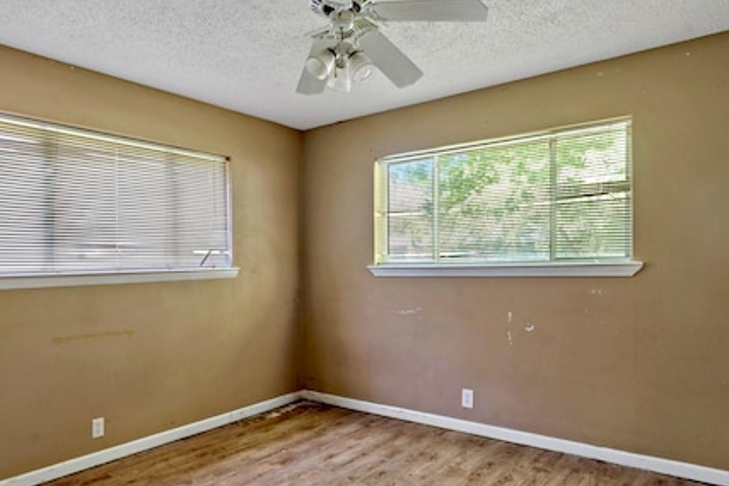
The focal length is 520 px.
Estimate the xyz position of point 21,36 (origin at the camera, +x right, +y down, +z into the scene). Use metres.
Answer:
(-1.77, -1.06, 2.65)

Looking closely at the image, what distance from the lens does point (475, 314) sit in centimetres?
369

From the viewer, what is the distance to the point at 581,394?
3.27 metres

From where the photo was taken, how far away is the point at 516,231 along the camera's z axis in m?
3.58

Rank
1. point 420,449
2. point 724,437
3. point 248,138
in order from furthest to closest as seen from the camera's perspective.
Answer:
point 248,138, point 420,449, point 724,437

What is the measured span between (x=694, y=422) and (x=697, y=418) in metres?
0.03

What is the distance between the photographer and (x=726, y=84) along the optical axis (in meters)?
2.90

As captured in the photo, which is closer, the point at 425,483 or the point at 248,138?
the point at 425,483

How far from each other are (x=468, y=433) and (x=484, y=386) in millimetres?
367

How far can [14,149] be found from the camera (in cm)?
280

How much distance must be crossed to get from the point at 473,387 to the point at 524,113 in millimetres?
1902

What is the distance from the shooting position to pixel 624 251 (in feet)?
10.5

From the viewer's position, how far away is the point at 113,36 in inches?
106

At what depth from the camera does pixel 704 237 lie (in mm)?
2925

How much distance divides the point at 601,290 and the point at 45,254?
3288 millimetres

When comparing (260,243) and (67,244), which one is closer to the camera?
(67,244)

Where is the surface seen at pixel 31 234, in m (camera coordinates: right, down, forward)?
(-1.88, -0.05, 2.85)

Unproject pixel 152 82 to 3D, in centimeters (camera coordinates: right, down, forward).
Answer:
(-139, -104, 339)

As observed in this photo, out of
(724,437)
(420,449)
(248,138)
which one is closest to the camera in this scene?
(724,437)

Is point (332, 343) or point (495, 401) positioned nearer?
point (495, 401)

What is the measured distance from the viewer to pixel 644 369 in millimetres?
3073

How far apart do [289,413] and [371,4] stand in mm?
3178

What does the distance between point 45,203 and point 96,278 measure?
1.70ft
